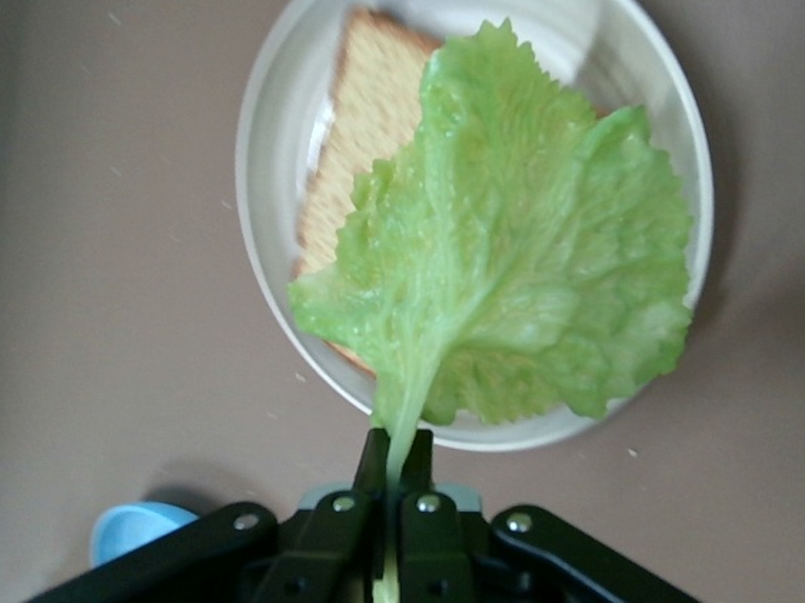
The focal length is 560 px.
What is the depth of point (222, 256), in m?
0.316
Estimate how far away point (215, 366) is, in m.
0.342
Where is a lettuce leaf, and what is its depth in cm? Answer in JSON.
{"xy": [504, 282], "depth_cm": 13.3}
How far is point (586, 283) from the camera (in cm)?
13.9
